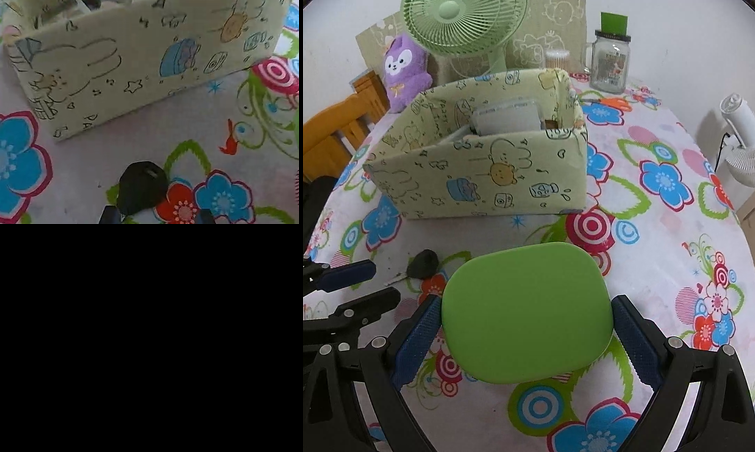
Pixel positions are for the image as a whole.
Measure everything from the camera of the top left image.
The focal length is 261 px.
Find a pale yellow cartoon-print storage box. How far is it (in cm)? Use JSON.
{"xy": [152, 54], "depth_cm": 14.6}
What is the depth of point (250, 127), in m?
0.199
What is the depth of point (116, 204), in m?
0.166
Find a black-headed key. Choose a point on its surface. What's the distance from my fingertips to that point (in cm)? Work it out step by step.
Where the fingertips would meet: pixel (153, 214), depth ≈ 13.1 cm
Black-headed key: pixel (143, 188), depth ≈ 16.7 cm
Ahead = object depth − fingertip depth = 16.7 − 13.1 = 3.6 cm
Right of the fingertips ≈ -0.7 cm
Down from the fingertips ≈ -0.7 cm
Straight-line distance = √(ahead² + right² + down²) = √(3.6² + (-0.7)² + (-0.7)²) = 3.7 cm
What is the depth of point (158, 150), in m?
0.186
